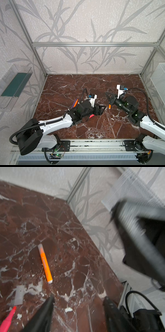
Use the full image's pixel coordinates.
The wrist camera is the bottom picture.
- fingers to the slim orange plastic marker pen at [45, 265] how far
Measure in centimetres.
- 23.3 centimetres.
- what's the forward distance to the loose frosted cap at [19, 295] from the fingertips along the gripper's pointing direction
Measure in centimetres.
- 9.6 centimetres.
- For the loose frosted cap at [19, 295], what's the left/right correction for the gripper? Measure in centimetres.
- 14.4 centimetres left.
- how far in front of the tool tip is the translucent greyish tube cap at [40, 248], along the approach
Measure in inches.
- 9.2 inches.
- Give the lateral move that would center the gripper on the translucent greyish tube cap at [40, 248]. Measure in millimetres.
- 130 millimetres left.
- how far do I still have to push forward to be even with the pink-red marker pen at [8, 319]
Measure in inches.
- 1.9 inches.
